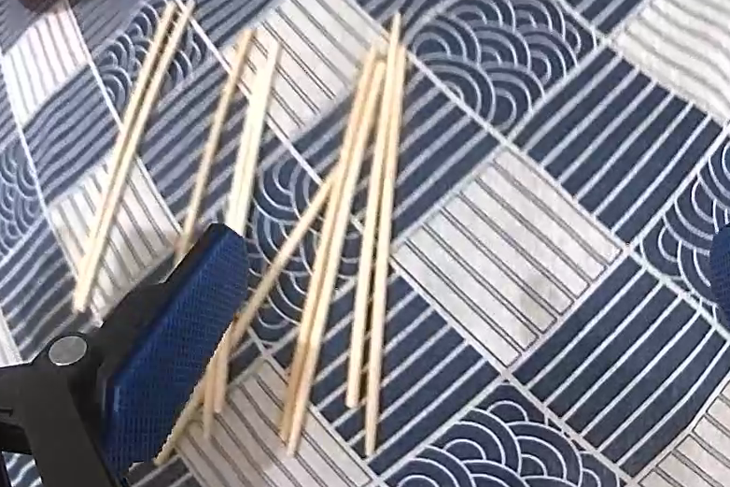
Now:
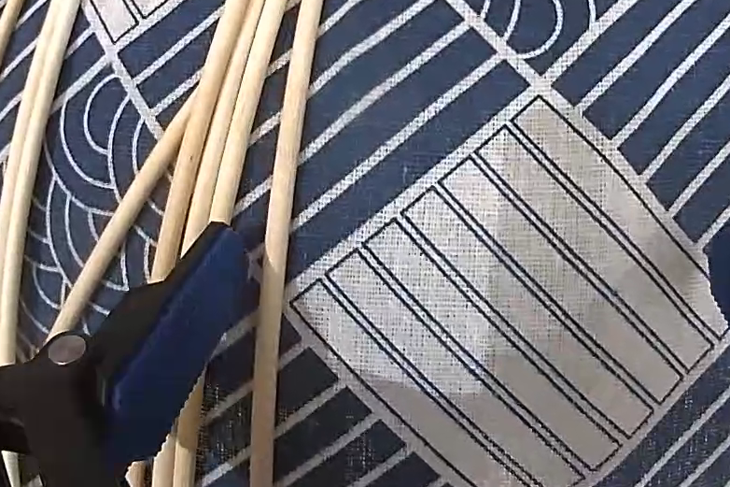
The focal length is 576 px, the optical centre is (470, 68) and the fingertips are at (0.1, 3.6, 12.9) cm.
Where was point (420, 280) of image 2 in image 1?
[453, 239]
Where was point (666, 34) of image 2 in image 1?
[573, 110]
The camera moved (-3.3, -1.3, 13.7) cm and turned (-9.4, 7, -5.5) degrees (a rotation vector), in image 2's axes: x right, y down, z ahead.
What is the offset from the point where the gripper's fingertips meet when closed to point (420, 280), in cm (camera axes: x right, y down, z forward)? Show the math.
Match in image 1: (453, 239)
Lens distortion: small
With the camera's turn undone = (453, 239) rotated by (9.4, -7, 5.5) degrees = (372, 136)
Disparity in y = 136 - 280 = -144 px
Pixels from centre = 136 - 68 = 68 px
Depth = (focal length * move down - pixels from centre * move ahead) / disparity = (576 * (-1.3) - 68 * 13.7) / (-144) = (-748.8 - 931.6) / (-144) = -1680.4 / (-144) = 11.7 cm
Right of the camera: about -1.1 cm
Down from the camera: about 4.5 cm
Offset = (right, down, depth) - fingertips = (-1.1, 4.5, 11.7) - (0.1, 3.6, 12.9) = (-1.2, 0.9, -1.2) cm
Between the fingers? yes
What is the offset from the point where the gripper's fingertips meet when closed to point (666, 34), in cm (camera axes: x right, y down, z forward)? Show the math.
Match in image 1: (573, 110)
Lens distortion: small
With the camera's turn undone = (573, 110) rotated by (9.4, -7, 5.5) degrees = (502, 22)
Disparity in x = 502 - 666 = -164 px
Pixels from centre = 502 - 470 = 32 px
Depth = (focal length * move right - pixels from centre * move ahead) / disparity = (576 * (-3.3) - 32 * 13.7) / (-164) = (-1900.8 - 438.4) / (-164) = -2339.2 / (-164) = 14.3 cm
Right of the camera: about 5.1 cm
Down from the camera: about -0.9 cm
Offset = (right, down, depth) - fingertips = (5.1, -0.9, 14.3) - (0.1, 3.6, 12.9) = (5.0, -4.5, 1.4) cm
Between the fingers? no
